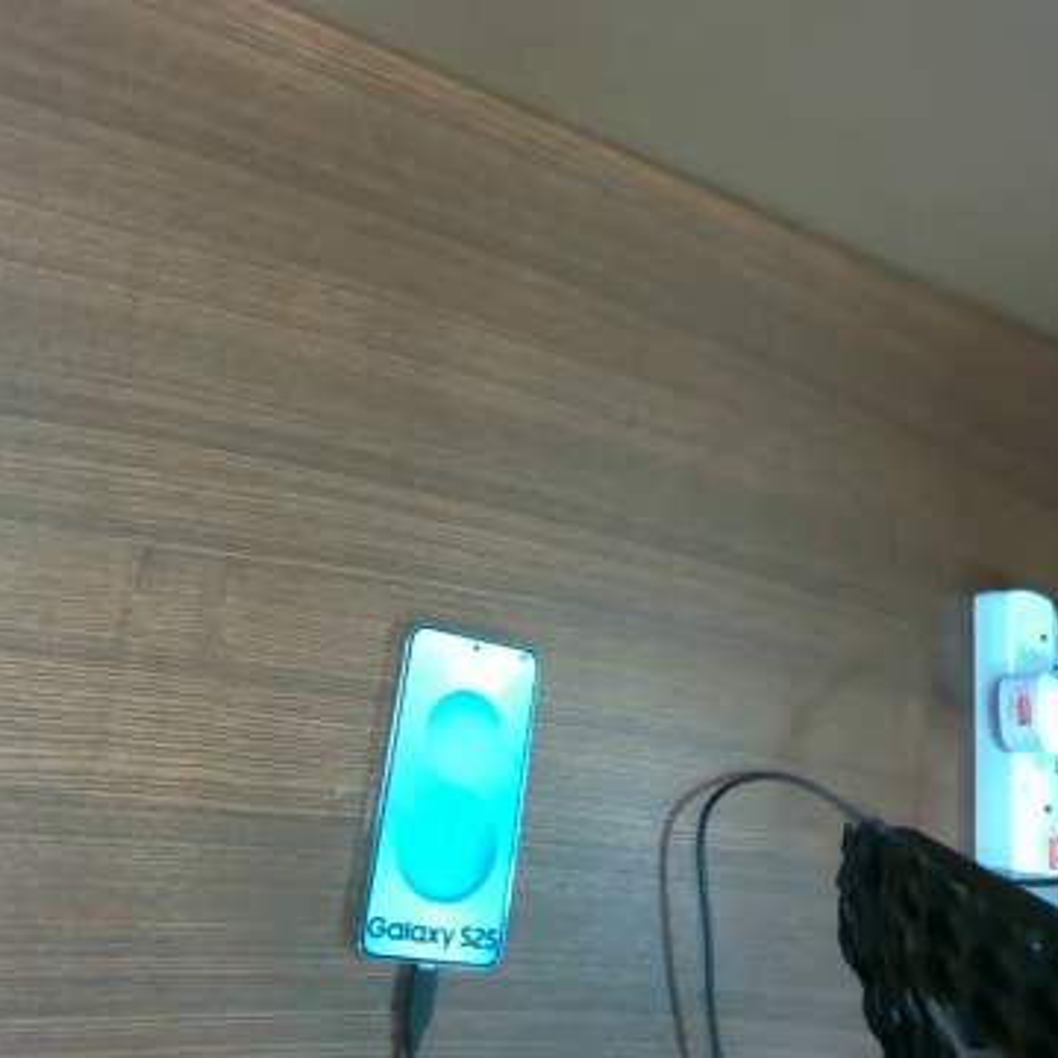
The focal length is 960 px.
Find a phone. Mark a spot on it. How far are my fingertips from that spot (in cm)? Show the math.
Where the fingertips would meet: pixel (406, 869), depth ≈ 9.5 cm
Phone: pixel (436, 897), depth ≈ 42.3 cm
Forward = object depth - fingertip depth = 42.3 - 9.5 = 32.8 cm
Right of the fingertips ≈ 1.0 cm
Down from the fingertips ≈ 12.9 cm
Distance = √(forward² + right² + down²) = √(32.8² + 1.0² + 12.9²) = 35.3 cm
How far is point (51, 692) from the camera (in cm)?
37.7
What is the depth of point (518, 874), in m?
0.45
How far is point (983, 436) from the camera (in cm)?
66.2
